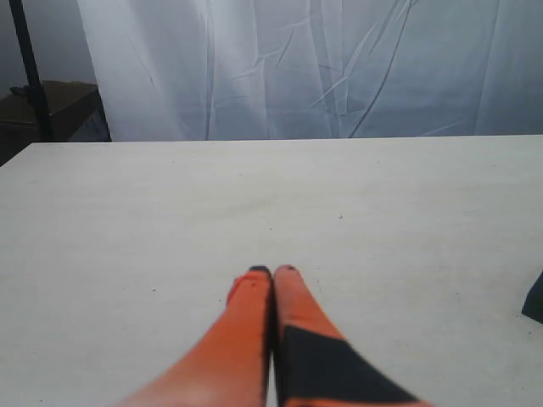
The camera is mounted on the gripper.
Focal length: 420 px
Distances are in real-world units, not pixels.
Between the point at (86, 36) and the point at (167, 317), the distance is 0.567 metres.
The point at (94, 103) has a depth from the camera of 0.932 metres.
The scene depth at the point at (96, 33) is 0.728 metres.
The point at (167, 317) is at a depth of 0.365 metres.
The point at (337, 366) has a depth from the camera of 0.071 metres.
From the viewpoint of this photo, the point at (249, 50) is 0.763 metres away.
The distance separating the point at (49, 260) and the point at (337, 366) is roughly 0.439 metres.
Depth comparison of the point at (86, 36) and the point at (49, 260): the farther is the point at (86, 36).
